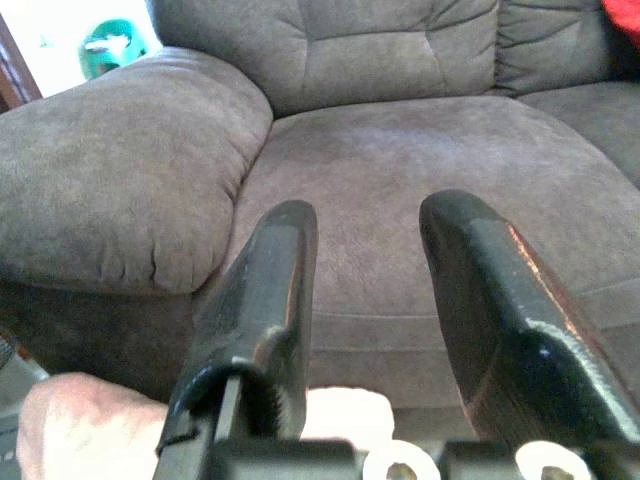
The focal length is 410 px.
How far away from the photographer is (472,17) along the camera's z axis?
0.762m

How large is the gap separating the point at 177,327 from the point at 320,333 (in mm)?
148

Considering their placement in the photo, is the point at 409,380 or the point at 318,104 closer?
the point at 409,380

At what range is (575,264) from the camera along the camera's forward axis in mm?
397

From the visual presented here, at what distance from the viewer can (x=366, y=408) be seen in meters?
0.423

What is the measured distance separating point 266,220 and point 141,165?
1.101 feet

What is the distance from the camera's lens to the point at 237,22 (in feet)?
2.372

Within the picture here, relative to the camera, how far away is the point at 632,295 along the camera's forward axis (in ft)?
1.286

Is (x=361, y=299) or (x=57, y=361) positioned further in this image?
(x=57, y=361)

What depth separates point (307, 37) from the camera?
29.17 inches

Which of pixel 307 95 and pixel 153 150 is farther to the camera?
pixel 307 95

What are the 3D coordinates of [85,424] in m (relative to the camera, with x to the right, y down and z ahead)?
(-0.245, 0.203, 0.415)

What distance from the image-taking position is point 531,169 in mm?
478

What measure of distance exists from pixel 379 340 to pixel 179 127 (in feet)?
1.045

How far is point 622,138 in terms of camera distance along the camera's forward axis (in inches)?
21.57

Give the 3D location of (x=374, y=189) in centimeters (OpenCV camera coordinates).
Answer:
(6.3, -4.7, 46.7)

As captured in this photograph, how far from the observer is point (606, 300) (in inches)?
15.44

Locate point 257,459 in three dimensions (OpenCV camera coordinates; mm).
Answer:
(-8, 30, 51)

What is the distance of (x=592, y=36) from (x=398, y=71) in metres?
0.375

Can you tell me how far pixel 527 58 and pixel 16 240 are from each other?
86.7 centimetres

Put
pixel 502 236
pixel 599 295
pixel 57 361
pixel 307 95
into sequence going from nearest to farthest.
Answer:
pixel 502 236 < pixel 599 295 < pixel 57 361 < pixel 307 95

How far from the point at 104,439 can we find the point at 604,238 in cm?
55.4

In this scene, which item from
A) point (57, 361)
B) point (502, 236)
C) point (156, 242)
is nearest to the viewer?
point (502, 236)
